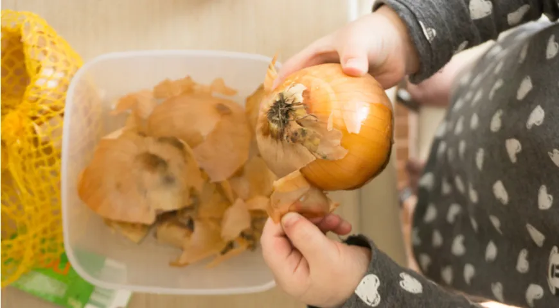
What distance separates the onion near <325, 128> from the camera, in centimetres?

Roughly 38.7 centimetres

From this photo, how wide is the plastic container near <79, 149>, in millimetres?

Roughly 178 millimetres

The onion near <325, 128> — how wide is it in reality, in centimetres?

Roughly 7.8 centimetres

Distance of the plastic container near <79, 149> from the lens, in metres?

Roughly 0.495 metres

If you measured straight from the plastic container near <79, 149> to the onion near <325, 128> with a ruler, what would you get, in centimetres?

Roughly 20.2 centimetres

